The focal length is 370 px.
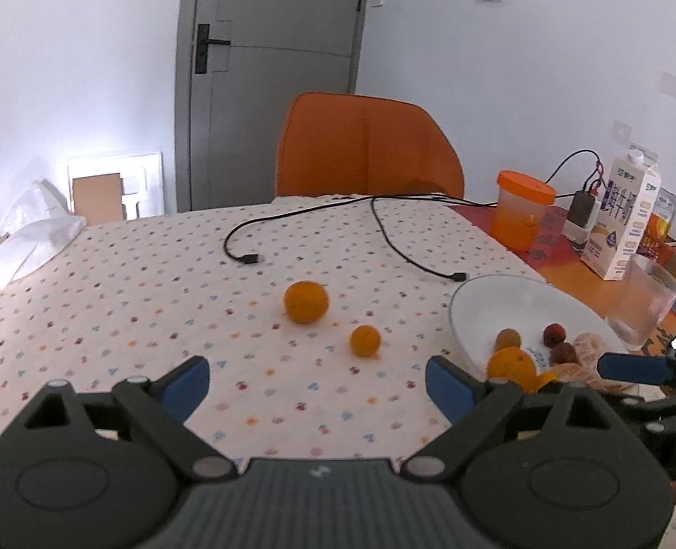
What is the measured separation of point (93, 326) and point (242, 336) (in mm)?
139

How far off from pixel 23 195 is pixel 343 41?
163.4 centimetres

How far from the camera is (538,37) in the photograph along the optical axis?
770mm

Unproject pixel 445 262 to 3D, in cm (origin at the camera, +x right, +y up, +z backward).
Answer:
(13.8, 1.5, -45.3)

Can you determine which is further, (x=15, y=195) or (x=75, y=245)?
(x=15, y=195)

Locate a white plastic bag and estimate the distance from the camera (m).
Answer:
[37, 236], 0.317 m

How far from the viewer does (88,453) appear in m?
0.05

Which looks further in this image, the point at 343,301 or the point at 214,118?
the point at 214,118

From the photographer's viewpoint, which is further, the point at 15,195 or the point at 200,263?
the point at 15,195

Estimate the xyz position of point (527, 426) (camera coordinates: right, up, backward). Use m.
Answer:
(0.051, -0.041, -0.082)

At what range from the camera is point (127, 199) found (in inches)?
56.99

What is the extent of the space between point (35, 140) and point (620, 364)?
1882 millimetres

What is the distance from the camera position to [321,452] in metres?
0.21

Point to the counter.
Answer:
(128, 300)

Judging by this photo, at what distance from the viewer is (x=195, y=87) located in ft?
4.45

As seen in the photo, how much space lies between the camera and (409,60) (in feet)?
4.27

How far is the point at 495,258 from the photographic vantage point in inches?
19.16

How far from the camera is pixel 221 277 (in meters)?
0.36

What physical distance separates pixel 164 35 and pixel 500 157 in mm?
1409
